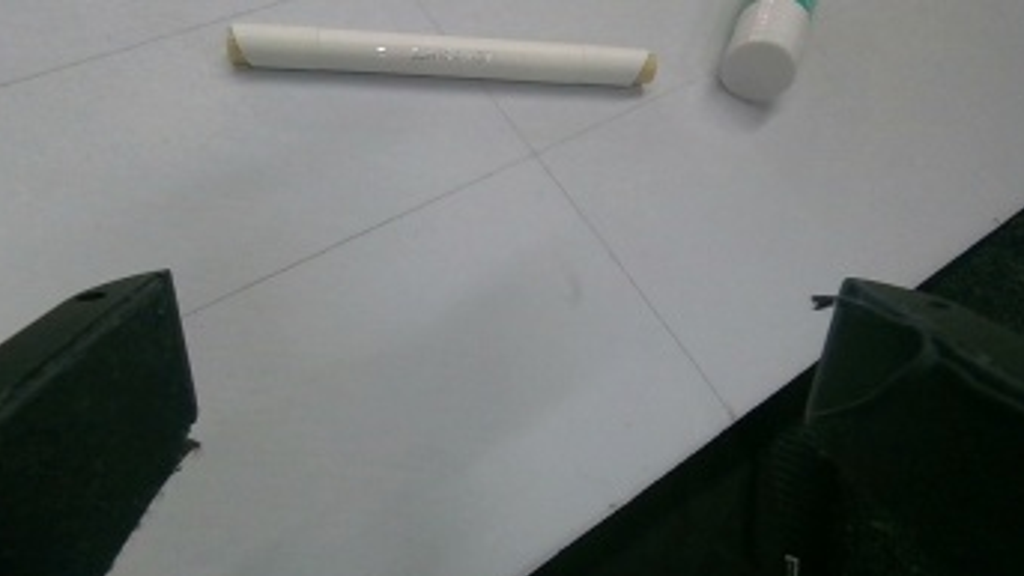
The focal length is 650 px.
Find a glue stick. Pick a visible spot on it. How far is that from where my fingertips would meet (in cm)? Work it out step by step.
Where the fingertips would meet: pixel (485, 330), depth ≈ 10.8 cm
Glue stick: pixel (765, 46), depth ≈ 22.6 cm
Forward = object depth - fingertip depth = 22.6 - 10.8 = 11.8 cm
Right of the fingertips ≈ 10.4 cm
Down from the fingertips ≈ -10.5 cm
Straight-line distance = sqrt(forward^2 + right^2 + down^2) = sqrt(11.8^2 + 10.4^2 + (-10.5)^2) = 18.9 cm
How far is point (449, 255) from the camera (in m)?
0.198
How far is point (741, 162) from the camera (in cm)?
23.4
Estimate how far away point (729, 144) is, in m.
0.236
